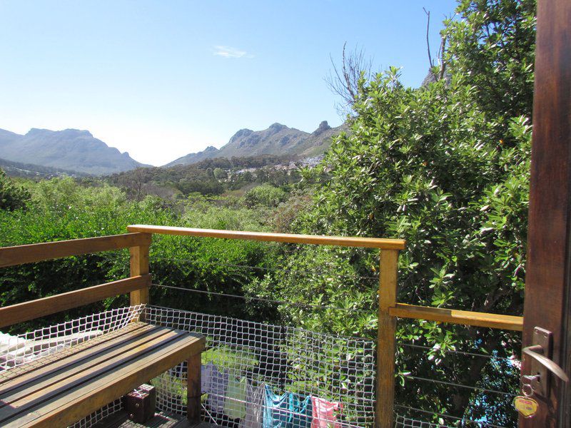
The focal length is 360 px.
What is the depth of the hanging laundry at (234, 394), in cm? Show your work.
Edge pixels: (237, 379), (233, 418)
Physical size ≈ 27.3 cm
Size in pixels = √((237 - 233)² + (418 - 379)²) = 39 px
Distance = focal length × physical size / size in pixels = 360 × 27.3 / 39 = 252.0 cm
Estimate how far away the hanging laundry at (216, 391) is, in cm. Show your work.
Edge pixels: (213, 364), (213, 411)
Physical size ≈ 32.8 cm
Size in pixels = 411 - 364 = 47 px
Distance = focal length × physical size / size in pixels = 360 × 32.8 / 47 = 251.2 cm
